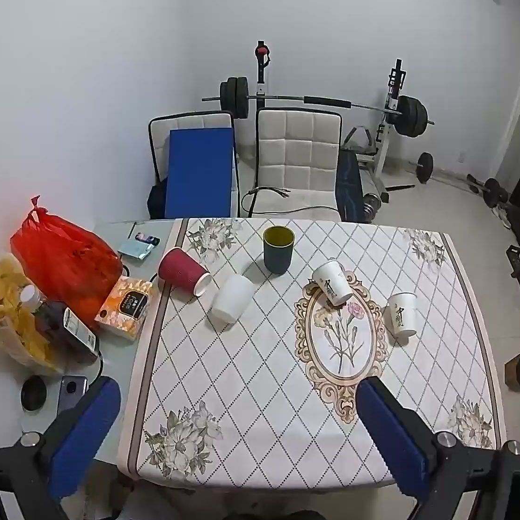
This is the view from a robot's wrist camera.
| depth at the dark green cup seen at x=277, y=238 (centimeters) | 68 |
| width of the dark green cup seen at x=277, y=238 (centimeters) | 7 |
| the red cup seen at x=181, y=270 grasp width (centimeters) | 8 |
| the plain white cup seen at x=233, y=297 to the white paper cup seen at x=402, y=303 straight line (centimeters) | 39 |
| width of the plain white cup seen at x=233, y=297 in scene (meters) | 0.07 |
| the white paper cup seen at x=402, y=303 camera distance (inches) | 23 |
